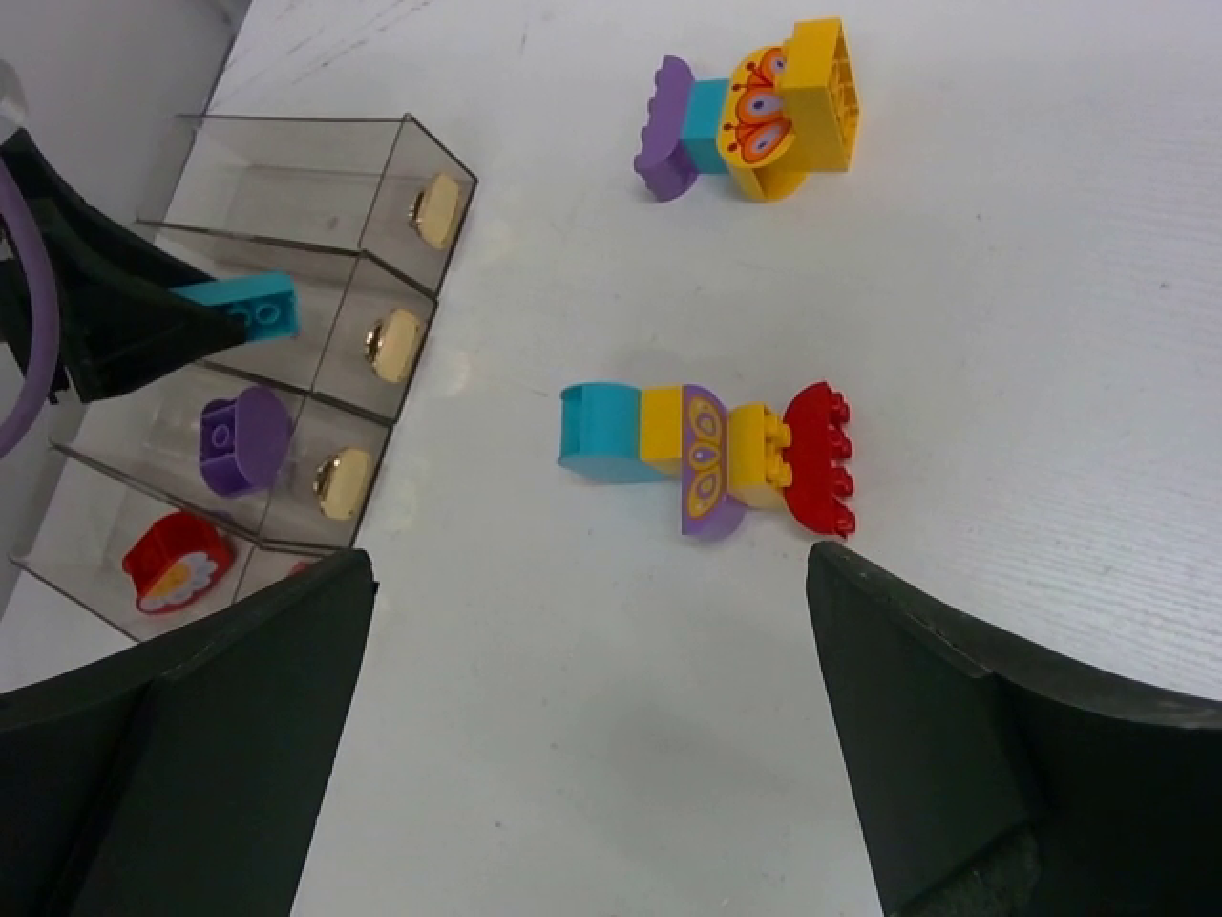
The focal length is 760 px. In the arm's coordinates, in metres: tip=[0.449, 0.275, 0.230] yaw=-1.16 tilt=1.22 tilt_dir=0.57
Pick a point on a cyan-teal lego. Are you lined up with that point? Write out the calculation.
Cyan-teal lego: pixel (600, 411)
Where the gripper would land, going straight down: (798, 635)
Gap right in the picture ≈ -0.061 m
Gap up in the picture ≈ 0.090 m
Picture right, in the arm's axes = (cos(yaw), sin(yaw)) = (cos(-1.16), sin(-1.16)) = (0.399, -0.917)
Picture up, in the arm's axes = (-sin(yaw), cos(yaw)) = (0.917, 0.399)
Move = gap right × picture right + gap up × picture up = -0.061 × (0.399, -0.917) + 0.090 × (0.917, 0.399) = (0.058, 0.092) m
New position = tip + move = (0.449, 0.275) + (0.058, 0.092) = (0.507, 0.367) m
Distance to move = √(0.058² + 0.092²) = 0.109 m
Lined up (within 0.02 m)? 0.109 ≥ 0.02, so no
